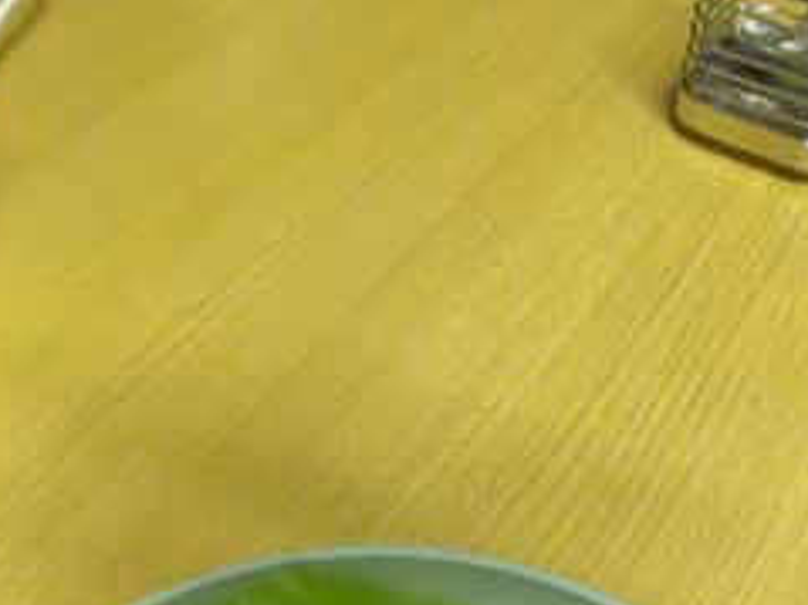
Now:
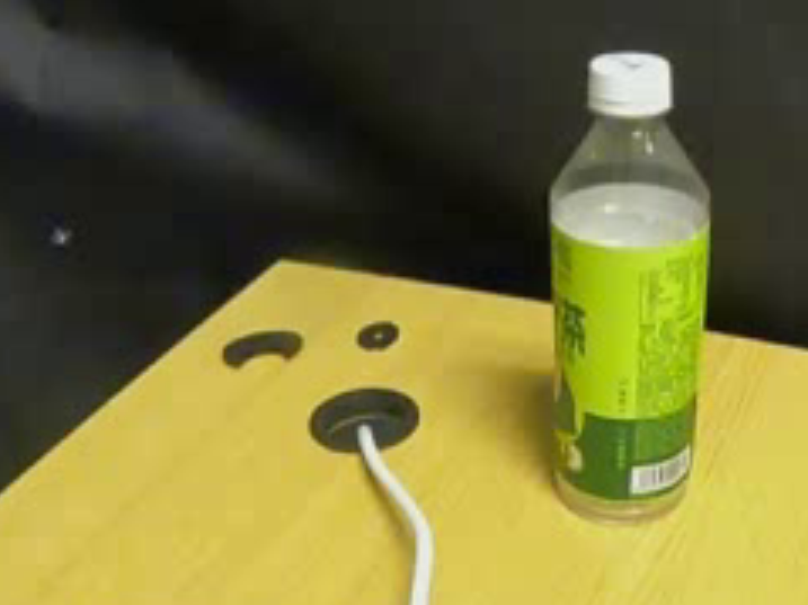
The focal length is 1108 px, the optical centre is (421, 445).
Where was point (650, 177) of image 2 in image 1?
out of view
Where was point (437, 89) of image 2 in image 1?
out of view
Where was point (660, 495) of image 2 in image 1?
out of view
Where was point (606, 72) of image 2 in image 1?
out of view
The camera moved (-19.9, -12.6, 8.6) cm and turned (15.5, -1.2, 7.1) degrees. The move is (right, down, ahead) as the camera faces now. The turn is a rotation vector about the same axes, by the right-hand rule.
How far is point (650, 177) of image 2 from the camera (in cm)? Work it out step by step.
Match in image 1: out of view, so can't triangulate
Depth ≈ 38.5 cm
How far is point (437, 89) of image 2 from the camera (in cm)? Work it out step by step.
Match in image 1: out of view, so can't triangulate
Depth ≈ 59.6 cm
